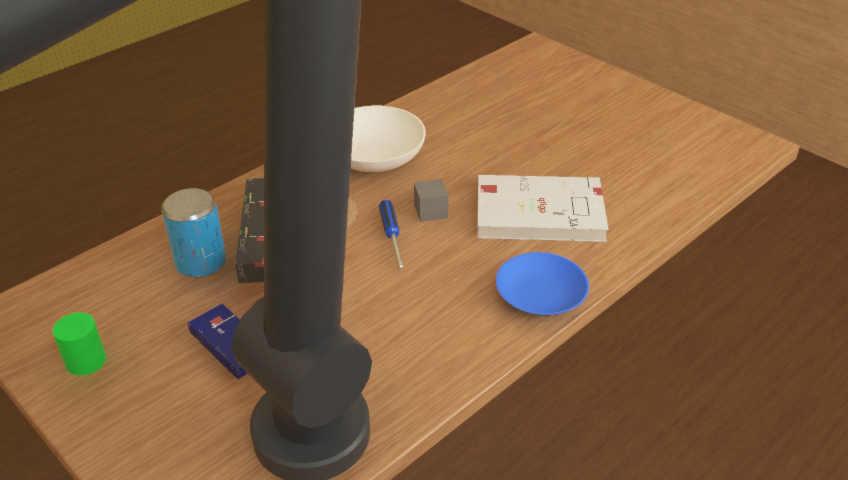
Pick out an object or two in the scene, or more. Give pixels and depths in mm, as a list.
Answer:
- box (251,234): 1306 mm
- bowl (384,138): 1557 mm

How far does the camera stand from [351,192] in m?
1.446

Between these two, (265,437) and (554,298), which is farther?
(554,298)

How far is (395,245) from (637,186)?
0.421 metres

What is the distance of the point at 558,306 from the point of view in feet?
4.045

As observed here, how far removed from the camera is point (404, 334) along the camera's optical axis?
1200 mm

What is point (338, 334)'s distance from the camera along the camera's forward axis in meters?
0.947

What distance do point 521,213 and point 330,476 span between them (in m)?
0.528

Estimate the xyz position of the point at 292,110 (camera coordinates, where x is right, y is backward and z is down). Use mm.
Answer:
(-114, -776, -112)

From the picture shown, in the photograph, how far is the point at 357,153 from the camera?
1525 mm

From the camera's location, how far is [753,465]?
2.169 meters

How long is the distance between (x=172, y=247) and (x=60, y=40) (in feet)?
2.297

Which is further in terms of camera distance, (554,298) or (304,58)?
(554,298)

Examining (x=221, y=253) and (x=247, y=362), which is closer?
(x=247, y=362)

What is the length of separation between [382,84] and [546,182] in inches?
88.97

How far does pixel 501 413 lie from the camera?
2.297 metres

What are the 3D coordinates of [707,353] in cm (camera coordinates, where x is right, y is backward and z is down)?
(77.4, -245.4, 31.0)

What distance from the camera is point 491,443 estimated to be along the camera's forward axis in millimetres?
2224
